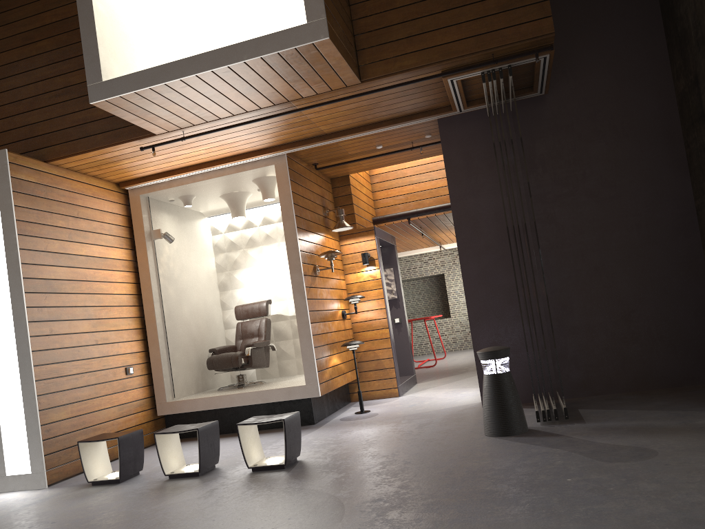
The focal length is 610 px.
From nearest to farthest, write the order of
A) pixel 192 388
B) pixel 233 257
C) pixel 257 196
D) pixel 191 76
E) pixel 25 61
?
1. pixel 191 76
2. pixel 25 61
3. pixel 192 388
4. pixel 257 196
5. pixel 233 257

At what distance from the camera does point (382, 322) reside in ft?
26.9

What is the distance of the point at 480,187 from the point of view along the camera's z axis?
631cm

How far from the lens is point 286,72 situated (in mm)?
4776

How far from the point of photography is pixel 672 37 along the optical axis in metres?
5.65

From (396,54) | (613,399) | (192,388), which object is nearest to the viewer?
(396,54)

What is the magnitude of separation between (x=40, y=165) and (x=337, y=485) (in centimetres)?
433

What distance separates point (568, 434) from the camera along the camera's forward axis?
14.9 feet

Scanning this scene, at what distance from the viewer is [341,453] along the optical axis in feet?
16.5

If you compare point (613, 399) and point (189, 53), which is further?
point (189, 53)

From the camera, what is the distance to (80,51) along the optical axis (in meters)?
5.94

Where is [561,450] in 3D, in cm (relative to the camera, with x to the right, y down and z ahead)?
(140, 104, 410)

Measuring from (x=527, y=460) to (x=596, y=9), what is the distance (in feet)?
15.1

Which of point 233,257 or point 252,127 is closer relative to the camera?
point 252,127

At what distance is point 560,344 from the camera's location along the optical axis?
6.09 metres

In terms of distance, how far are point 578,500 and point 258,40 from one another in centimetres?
367

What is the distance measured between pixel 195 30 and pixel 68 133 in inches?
68.7

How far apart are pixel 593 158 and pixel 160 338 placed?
5119 mm

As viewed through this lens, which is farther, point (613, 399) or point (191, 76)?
point (613, 399)

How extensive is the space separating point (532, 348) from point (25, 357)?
14.6ft

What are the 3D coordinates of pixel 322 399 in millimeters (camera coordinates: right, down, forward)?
(-353, 1234, 7179)

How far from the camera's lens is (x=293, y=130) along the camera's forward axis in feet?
20.2

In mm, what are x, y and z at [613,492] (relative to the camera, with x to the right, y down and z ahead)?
(1323, 1004, 3097)
